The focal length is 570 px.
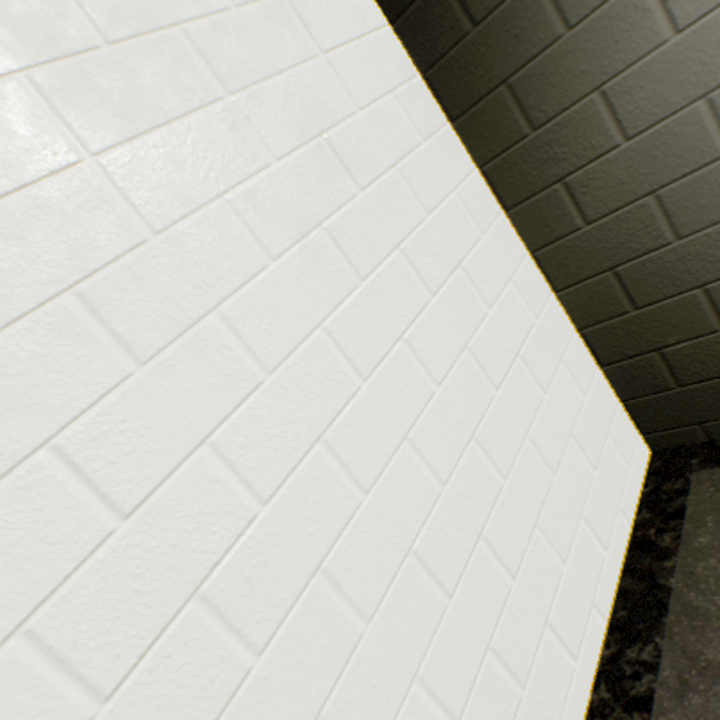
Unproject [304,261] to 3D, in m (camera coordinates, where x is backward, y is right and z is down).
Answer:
(-1.31, -0.13, -0.21)

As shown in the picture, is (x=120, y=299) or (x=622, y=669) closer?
(x=120, y=299)

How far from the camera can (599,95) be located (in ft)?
5.58

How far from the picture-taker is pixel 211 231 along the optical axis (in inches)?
45.5

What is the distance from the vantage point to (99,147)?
105 cm

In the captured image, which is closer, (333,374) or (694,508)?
(333,374)

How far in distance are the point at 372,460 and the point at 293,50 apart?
1039 mm

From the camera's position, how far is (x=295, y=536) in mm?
1060

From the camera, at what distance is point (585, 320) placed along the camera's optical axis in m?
2.08

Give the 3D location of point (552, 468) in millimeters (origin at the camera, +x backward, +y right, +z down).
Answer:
(-1743, 582, 340)

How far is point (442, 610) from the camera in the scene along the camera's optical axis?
4.12 feet

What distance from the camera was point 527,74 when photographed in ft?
5.76

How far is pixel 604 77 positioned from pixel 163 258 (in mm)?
1320

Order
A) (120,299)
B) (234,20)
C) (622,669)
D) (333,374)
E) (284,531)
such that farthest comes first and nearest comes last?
(622,669) > (234,20) > (333,374) > (284,531) > (120,299)

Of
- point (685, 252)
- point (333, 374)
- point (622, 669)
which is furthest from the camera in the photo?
point (685, 252)

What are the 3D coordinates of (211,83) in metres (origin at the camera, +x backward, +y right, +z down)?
(-1.28, -0.32, -0.59)

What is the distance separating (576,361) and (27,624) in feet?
5.97

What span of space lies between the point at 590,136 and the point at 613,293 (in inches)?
20.0

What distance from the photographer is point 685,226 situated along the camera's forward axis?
1772 millimetres

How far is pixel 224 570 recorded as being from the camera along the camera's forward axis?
3.09 ft

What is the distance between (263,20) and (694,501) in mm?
1902

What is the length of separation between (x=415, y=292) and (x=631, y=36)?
85 centimetres

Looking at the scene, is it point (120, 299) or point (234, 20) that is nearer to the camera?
point (120, 299)
